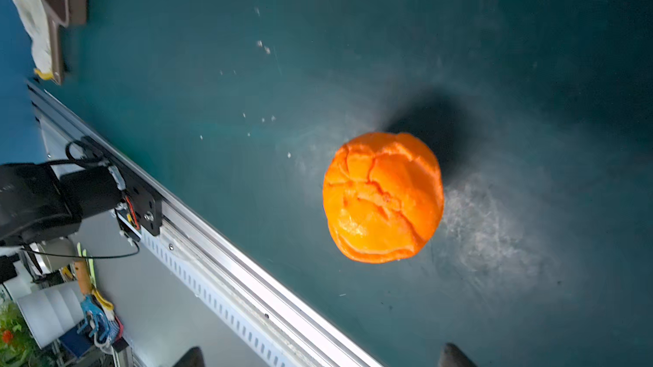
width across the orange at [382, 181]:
2.5in
